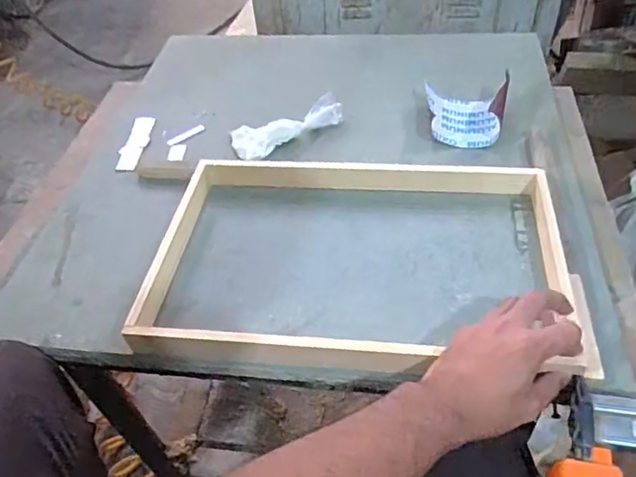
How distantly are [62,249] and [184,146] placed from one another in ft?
0.678

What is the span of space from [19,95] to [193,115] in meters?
1.197

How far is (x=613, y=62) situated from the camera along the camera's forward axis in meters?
1.322

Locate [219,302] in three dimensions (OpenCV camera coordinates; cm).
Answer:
(-9.6, 6.2, 52.9)

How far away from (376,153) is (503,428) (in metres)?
0.379

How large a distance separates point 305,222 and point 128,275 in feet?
0.639

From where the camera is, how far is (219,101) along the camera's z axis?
2.549 feet

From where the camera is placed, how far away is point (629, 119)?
1.335 m

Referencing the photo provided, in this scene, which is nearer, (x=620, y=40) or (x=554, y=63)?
(x=620, y=40)

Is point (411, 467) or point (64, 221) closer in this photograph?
point (411, 467)

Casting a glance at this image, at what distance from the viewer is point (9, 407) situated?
43.6cm

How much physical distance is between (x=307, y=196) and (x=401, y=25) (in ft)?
3.114

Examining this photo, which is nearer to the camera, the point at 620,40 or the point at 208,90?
the point at 208,90

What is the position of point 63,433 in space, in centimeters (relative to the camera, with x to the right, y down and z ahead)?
(-21.2, 16.3, 45.6)

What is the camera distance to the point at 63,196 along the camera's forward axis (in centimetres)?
65.9

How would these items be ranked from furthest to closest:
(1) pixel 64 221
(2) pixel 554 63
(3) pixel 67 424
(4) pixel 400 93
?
1. (2) pixel 554 63
2. (4) pixel 400 93
3. (1) pixel 64 221
4. (3) pixel 67 424

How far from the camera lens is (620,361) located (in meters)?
0.447

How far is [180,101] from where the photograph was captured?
78.2 cm

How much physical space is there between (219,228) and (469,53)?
1.598 feet

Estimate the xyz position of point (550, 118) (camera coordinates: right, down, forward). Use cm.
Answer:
(29.4, -15.2, 68.5)

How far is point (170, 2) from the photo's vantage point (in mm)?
2150

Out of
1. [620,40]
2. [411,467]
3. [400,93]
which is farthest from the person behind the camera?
[620,40]

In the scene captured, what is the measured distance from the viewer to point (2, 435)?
1.401 feet
